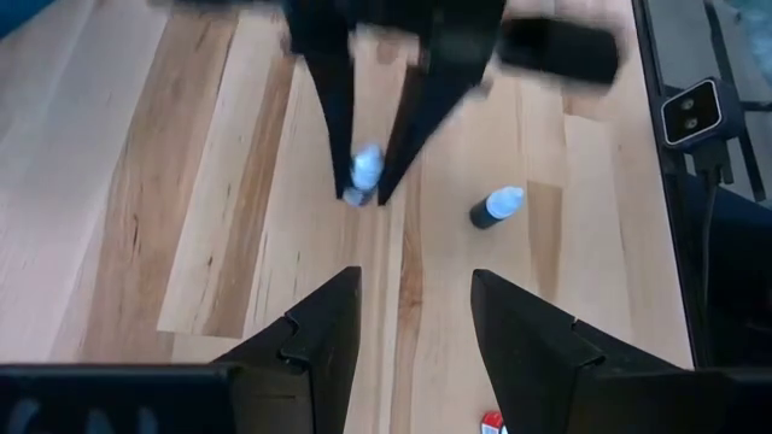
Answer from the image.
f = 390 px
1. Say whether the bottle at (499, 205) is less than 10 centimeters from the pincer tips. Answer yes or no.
no
